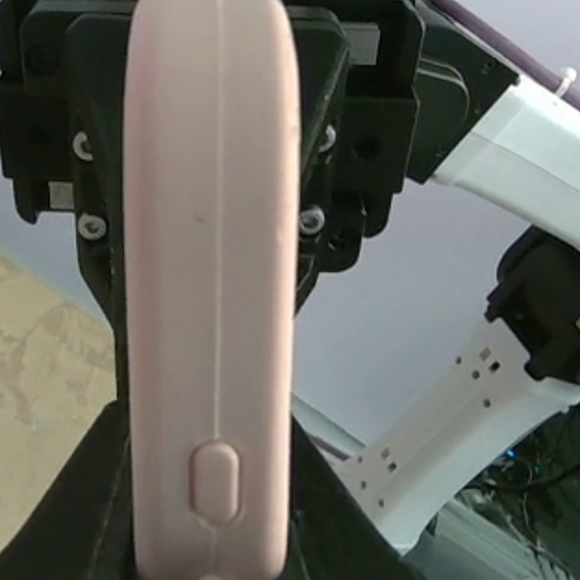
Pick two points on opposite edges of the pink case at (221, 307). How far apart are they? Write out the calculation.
Physical size ≈ 1.2 cm
Edges: (128, 307), (293, 307)
Size in the image = 293 - 128 = 165 px
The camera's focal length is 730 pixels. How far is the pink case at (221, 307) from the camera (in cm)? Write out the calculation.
Depth = focal length * physical size / size in the image = 730 * 1.2 / 165 = 5.3 cm
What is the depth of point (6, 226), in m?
0.832
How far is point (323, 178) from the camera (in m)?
0.166
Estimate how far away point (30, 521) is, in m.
0.062
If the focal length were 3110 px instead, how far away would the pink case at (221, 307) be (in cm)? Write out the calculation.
Depth = focal length * physical size / size in the image = 3110 * 1.2 / 165 = 22.6 cm
